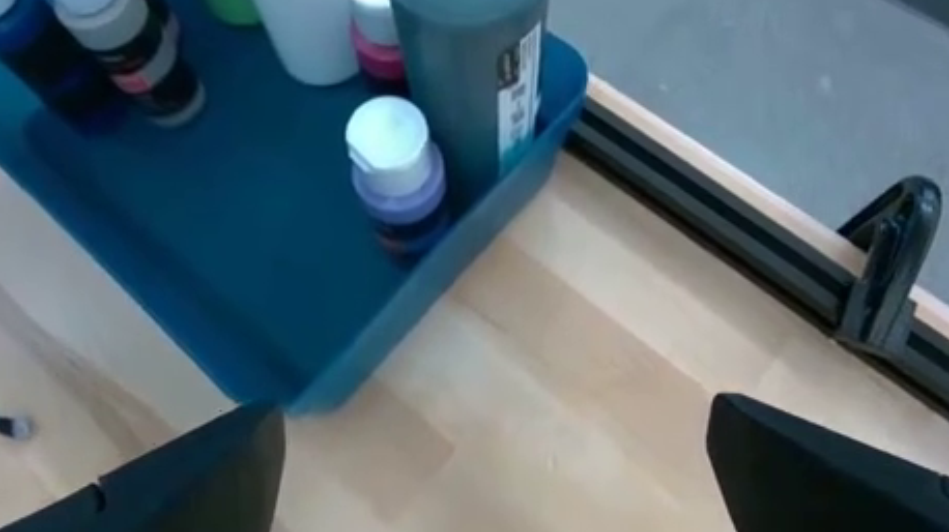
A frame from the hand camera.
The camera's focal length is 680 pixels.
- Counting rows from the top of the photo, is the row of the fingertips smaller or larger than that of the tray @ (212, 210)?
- Larger.
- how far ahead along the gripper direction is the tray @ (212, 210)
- About 231 millimeters.
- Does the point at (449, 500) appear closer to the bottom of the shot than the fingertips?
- Yes.
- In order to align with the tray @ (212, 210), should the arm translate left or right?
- Left.
